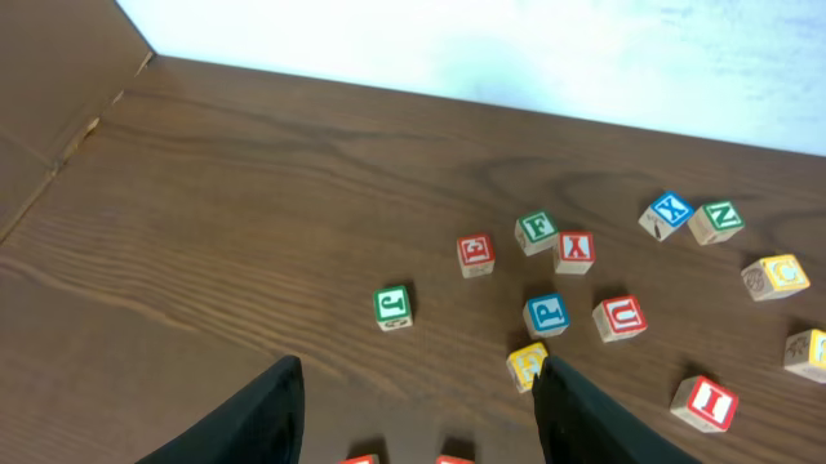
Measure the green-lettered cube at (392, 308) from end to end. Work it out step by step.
Actual size ~ 3.8 cm
Opposite edges: (388, 288), (396, 328)
Size in pixels = sqrt((396 - 388)**2 + (328 - 288)**2) = 41 px
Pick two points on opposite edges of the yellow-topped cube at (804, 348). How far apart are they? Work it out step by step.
Actual size ~ 3.7 cm
Opposite edges: (804, 331), (804, 377)
Size in pixels = 377 - 331 = 46 px
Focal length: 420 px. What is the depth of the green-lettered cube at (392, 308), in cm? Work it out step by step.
Distance from the camera = focal length * actual size / size in pixels = 420 * 3.8 / 41 = 38.9 cm
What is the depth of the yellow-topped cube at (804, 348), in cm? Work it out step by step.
Distance from the camera = focal length * actual size / size in pixels = 420 * 3.7 / 46 = 33.8 cm
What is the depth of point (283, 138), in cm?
52.3
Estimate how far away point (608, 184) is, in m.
0.448
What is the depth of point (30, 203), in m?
0.515
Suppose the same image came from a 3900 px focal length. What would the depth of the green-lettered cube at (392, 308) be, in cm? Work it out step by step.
Distance from the camera = focal length * actual size / size in pixels = 3900 * 3.8 / 41 = 361.5 cm
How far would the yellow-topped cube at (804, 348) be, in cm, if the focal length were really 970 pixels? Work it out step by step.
Distance from the camera = focal length * actual size / size in pixels = 970 * 3.7 / 46 = 78.0 cm
